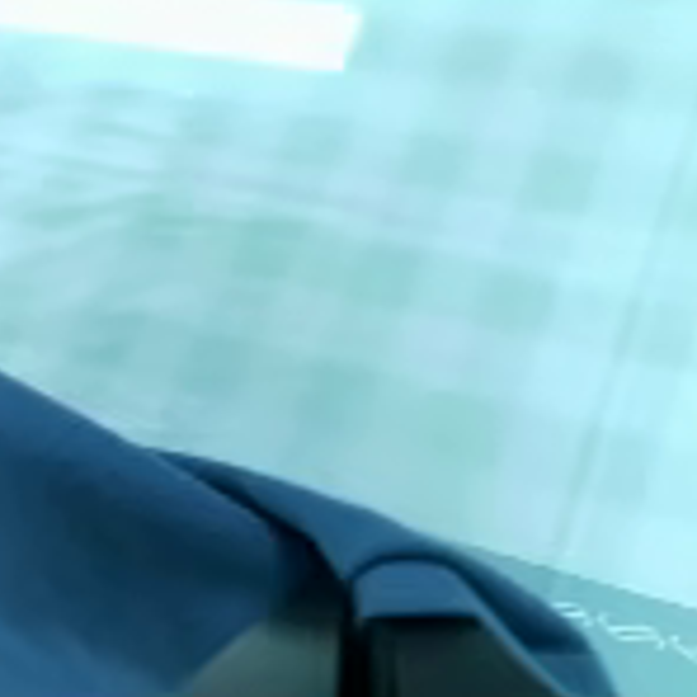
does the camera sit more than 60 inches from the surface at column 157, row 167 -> No.
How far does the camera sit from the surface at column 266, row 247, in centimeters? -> 66.0 centimeters.
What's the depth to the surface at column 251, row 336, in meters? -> 0.637 meters.
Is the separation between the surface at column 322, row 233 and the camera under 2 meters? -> Yes.
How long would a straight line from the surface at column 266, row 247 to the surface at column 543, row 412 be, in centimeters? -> 20.1 centimeters.
